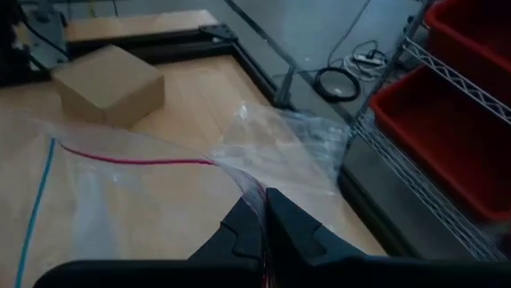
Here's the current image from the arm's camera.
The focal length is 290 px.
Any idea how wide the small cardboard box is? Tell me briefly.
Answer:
Width-wise, the small cardboard box comes in at 5.7 in.
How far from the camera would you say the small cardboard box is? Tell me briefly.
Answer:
From where the picture was taken, the small cardboard box is about 14.9 in away.
